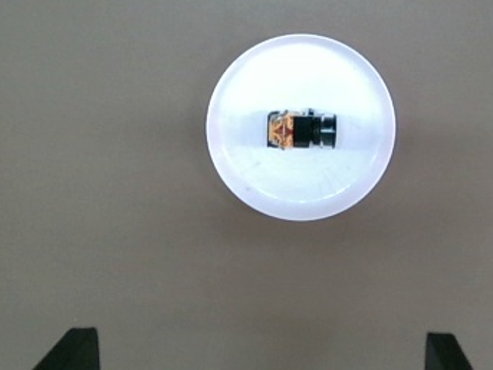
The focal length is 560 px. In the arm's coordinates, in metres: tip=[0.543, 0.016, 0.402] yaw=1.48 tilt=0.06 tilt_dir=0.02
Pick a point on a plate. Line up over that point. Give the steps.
Plate: at (301, 192)
Spot straight below the gripper: (286, 138)
Gap right in the picture ≈ 0.014 m
Gap up in the picture ≈ -0.061 m
Picture right, in the arm's axes = (cos(yaw), sin(yaw)) = (cos(1.48), sin(1.48)) = (0.091, 0.996)
Picture up, in the arm's axes = (-sin(yaw), cos(yaw)) = (-0.996, 0.091)
Move = gap right × picture right + gap up × picture up = 0.014 × (0.091, 0.996) + (-0.061) × (-0.996, 0.091) = (0.062, 0.008) m
Goal = tip + move = (0.543, 0.016) + (0.062, 0.008) = (0.605, 0.024) m
Length of the move = √(0.062² + 0.008²) = 0.063 m
Lined up before moving (within 0.02 m)? 0.063 ≥ 0.02, so no
